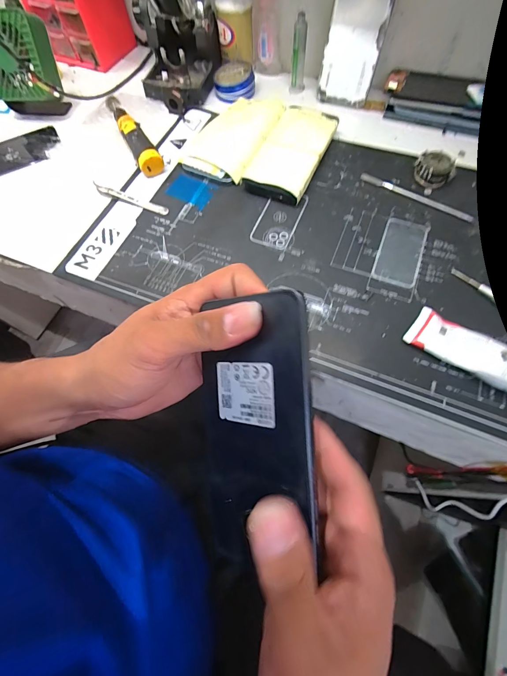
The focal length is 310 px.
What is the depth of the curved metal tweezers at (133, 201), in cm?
39.4
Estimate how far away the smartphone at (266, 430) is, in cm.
17.7
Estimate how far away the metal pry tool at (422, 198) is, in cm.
37.8
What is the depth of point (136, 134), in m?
0.419
